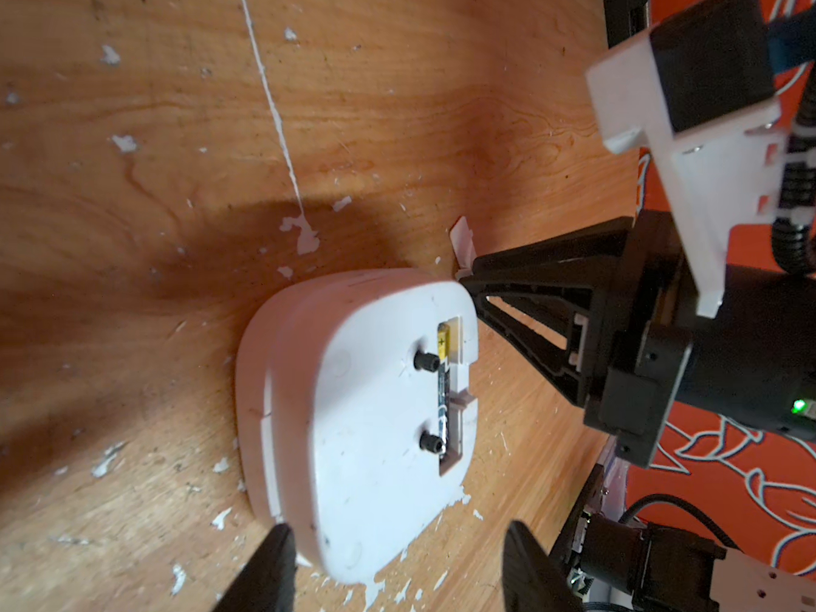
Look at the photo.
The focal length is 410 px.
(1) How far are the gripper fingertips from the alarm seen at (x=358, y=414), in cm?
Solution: 3.5 centimeters away.
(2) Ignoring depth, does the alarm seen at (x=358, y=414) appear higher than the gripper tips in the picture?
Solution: Yes.
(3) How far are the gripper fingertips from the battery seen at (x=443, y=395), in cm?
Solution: 6.5 centimeters away.
